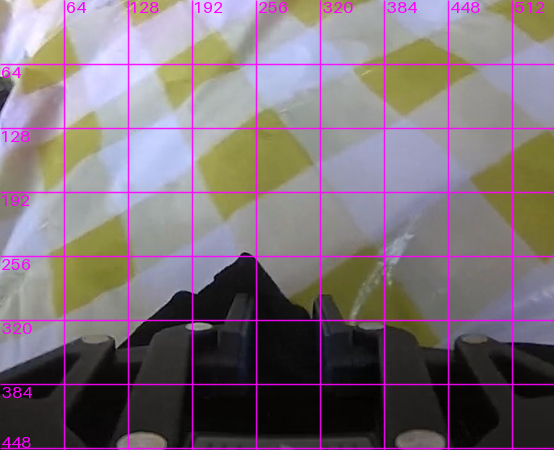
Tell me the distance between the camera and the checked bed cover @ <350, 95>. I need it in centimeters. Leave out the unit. 25.8
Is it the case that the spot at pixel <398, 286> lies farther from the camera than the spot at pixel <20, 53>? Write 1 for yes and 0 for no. 0
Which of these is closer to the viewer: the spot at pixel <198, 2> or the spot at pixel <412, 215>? spot at pixel <412, 215>
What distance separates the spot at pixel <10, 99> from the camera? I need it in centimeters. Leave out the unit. 33.8
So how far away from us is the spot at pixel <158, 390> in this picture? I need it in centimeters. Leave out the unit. 6.9
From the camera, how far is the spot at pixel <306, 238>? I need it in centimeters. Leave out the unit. 21.5
